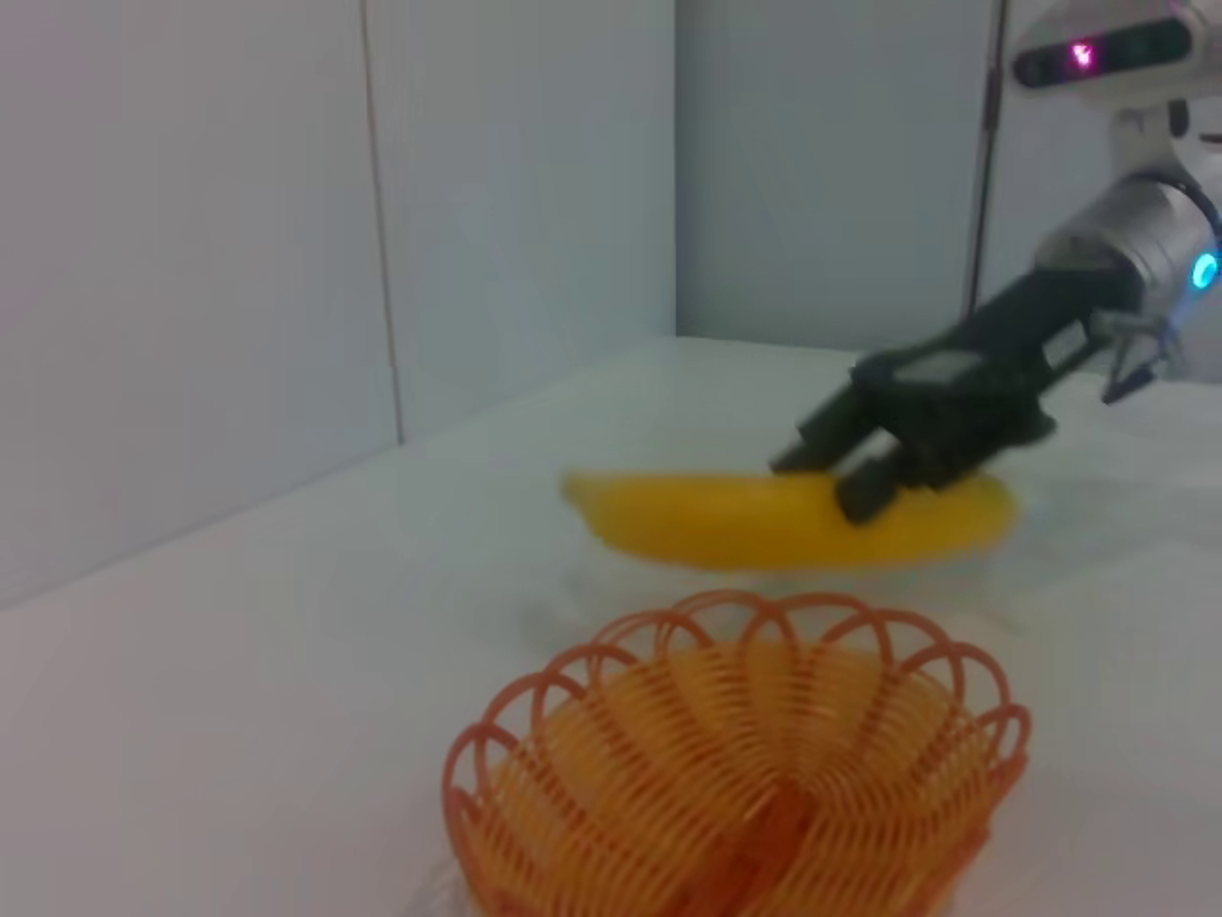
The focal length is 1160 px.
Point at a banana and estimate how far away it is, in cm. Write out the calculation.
Location: (707, 522)
Edge pixels: (788, 568), (789, 477)
Span in the image = √((789 - 788)² + (568 - 477)²) = 91 px
Real span ≈ 3.3 cm
Distance = focal length · real span / span in the image = 1160 · 3.3 / 91 = 42.1 cm
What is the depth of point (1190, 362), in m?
0.83
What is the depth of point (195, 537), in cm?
58.0
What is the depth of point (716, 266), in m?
1.00
